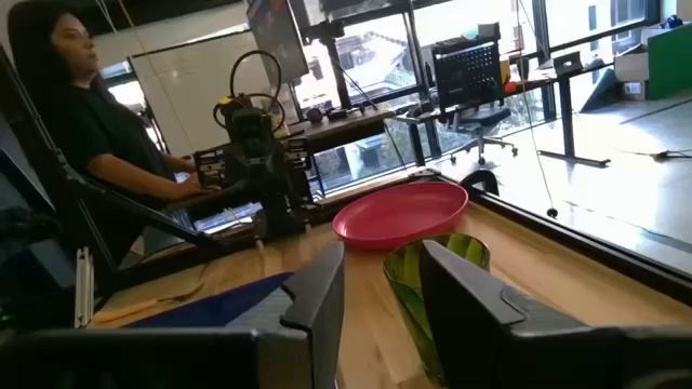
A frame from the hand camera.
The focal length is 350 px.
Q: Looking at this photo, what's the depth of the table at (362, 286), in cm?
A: Around 49.9 centimetres.
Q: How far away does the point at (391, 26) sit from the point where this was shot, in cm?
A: Estimated at 334.6 centimetres.
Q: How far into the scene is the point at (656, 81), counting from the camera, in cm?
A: 366.9 centimetres, roughly.
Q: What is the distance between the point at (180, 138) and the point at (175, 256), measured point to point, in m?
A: Roughly 2.747 metres in a straight line.
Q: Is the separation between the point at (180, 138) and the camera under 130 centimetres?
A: no
